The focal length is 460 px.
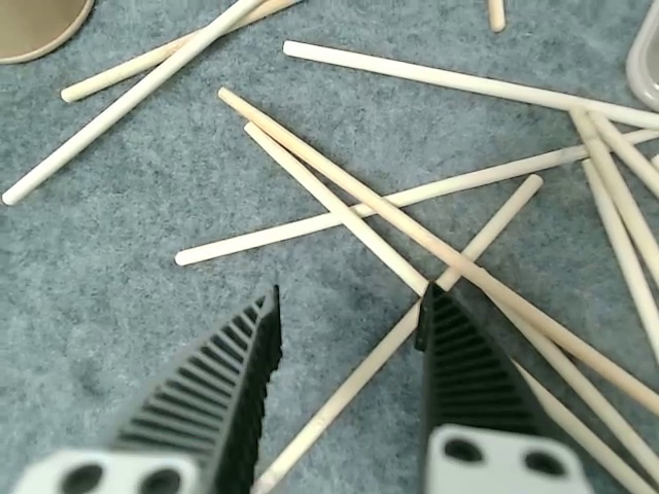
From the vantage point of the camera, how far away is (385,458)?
14.8 centimetres

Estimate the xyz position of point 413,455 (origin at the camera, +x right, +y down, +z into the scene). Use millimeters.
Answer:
(27, 64, 147)

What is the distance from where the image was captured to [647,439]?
0.143 metres

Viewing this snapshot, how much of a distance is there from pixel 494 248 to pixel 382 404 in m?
0.065

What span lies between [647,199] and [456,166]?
0.065 metres

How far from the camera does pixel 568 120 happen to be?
6.65 inches

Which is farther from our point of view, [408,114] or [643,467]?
[408,114]

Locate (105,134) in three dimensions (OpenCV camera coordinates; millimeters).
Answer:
(-87, -45, 182)

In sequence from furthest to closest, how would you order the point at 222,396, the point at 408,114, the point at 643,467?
the point at 408,114, the point at 643,467, the point at 222,396

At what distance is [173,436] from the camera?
0.084 m

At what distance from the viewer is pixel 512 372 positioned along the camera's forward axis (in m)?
0.095

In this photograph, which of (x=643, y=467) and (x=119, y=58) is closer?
(x=643, y=467)

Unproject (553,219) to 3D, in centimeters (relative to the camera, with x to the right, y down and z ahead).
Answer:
(7.7, -1.1, 16.1)

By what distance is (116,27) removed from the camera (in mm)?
193

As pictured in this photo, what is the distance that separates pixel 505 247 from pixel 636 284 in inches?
1.67

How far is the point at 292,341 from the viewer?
158 mm

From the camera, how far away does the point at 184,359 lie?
10.2cm

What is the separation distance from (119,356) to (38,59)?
0.423 feet

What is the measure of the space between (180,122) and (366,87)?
73 millimetres

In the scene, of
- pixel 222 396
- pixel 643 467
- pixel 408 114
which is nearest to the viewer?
pixel 222 396

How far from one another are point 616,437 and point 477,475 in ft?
0.336

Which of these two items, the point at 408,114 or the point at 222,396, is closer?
the point at 222,396

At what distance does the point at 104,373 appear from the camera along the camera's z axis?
162 millimetres
